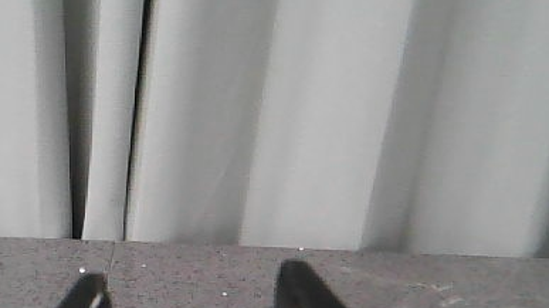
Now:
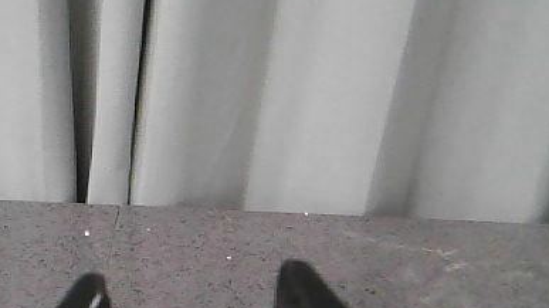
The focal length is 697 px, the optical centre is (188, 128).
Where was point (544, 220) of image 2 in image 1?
[538, 255]
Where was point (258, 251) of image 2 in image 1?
[254, 287]
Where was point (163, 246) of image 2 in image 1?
[159, 282]
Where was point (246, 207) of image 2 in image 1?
[241, 242]
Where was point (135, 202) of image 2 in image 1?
[130, 238]
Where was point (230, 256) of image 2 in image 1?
[226, 292]
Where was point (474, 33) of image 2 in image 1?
[464, 69]
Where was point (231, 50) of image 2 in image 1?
[226, 86]
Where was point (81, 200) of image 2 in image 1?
[77, 238]
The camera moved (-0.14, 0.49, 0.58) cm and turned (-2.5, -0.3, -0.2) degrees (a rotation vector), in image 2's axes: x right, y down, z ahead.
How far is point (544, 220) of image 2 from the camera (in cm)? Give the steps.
In image 1: (538, 255)
Lens distortion: small
Without the rotation = (538, 255) rotated by (2.5, 0.3, 0.2) degrees = (540, 225)
Shift in y = 225 − 220 = 5 px, too small to triangulate
Depth by eye ≈ 71.1 cm
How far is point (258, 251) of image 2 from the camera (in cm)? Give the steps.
In image 1: (254, 287)
Lens distortion: small
Without the rotation = (254, 287) rotated by (2.5, 0.3, 0.2) degrees = (257, 256)
Shift in y = 256 − 251 = 5 px, too small to triangulate
Depth by eye ≈ 62.8 cm
